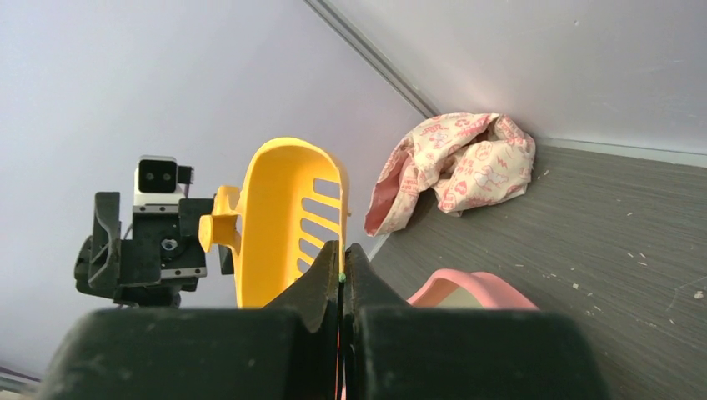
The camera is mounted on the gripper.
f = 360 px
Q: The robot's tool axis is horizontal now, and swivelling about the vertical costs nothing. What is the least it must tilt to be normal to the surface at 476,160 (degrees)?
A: around 80°
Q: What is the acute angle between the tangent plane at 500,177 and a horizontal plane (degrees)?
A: around 67°
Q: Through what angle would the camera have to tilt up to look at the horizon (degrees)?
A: around 26°
